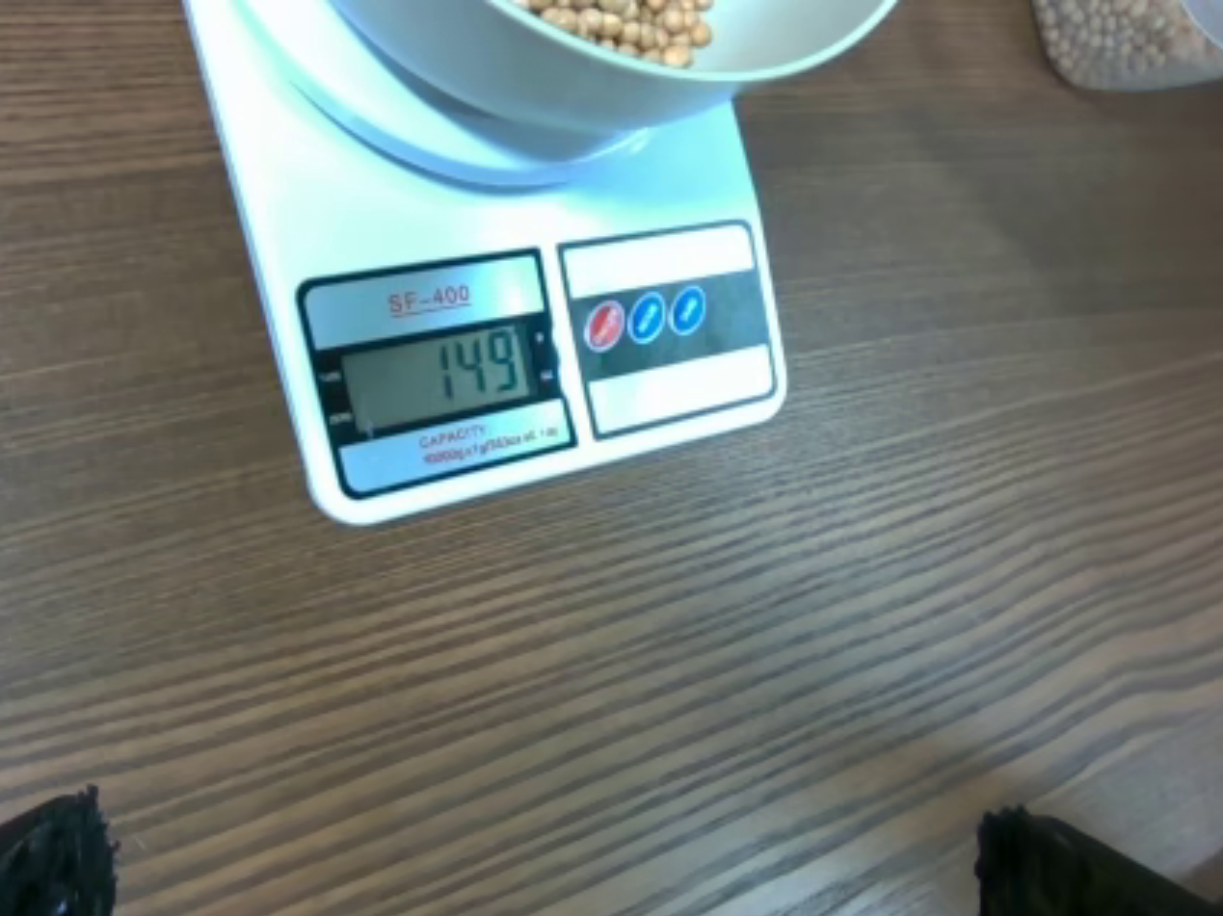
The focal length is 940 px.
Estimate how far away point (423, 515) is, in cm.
25.9
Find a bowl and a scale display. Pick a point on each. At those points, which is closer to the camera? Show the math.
Bowl: at (472, 44), depth ≈ 18.4 cm
Scale display: at (440, 377), depth ≈ 24.5 cm
Comparison: 18.4 < 24.5
Closer: bowl
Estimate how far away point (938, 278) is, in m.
0.35
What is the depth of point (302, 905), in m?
0.24
